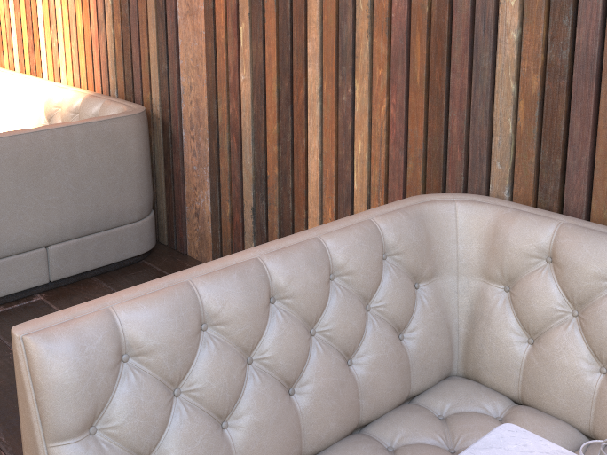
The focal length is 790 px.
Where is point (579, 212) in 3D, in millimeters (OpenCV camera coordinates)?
(912, -53, 2644)

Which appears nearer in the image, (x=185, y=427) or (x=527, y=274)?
(x=185, y=427)

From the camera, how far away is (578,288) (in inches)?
96.5

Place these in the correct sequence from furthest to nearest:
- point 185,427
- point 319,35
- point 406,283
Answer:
point 319,35 → point 406,283 → point 185,427

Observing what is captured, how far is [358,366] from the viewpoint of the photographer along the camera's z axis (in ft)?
8.12

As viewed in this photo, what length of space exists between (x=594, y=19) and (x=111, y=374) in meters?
1.77

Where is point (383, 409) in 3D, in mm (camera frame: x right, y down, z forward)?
(247, 558, 2537)

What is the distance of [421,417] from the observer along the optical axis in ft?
8.21

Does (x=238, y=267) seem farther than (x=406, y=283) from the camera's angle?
No

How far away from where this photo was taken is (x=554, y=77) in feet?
8.46

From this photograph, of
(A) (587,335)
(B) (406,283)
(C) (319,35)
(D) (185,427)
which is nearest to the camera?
(D) (185,427)

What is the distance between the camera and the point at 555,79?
258 cm

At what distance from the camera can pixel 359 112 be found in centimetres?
326

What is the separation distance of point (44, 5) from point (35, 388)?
13.1ft

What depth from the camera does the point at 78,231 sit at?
410 centimetres

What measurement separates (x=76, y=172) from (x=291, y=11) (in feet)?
4.67

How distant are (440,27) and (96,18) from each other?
104 inches

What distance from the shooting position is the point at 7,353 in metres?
3.49

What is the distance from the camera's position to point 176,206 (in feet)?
14.8

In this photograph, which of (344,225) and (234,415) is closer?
(234,415)

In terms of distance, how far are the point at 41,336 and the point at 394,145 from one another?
1748mm

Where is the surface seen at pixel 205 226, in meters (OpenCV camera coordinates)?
(-0.54, -0.01, 4.35)

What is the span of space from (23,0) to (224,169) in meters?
2.47
